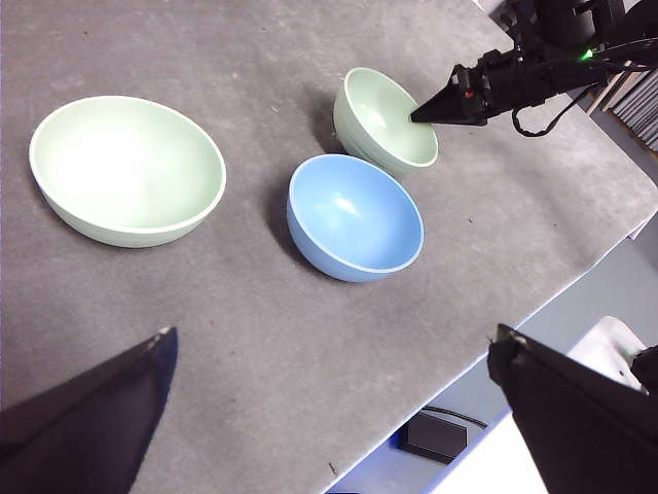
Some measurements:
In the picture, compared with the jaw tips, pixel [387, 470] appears lower.
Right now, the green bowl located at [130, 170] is 34.2 centimetres from the gripper tips.
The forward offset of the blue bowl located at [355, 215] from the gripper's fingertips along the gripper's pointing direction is 35.6 centimetres.
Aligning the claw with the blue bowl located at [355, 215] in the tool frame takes 2.0 centimetres to the right and 6.8 centimetres down.
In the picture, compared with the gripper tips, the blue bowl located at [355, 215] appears higher.
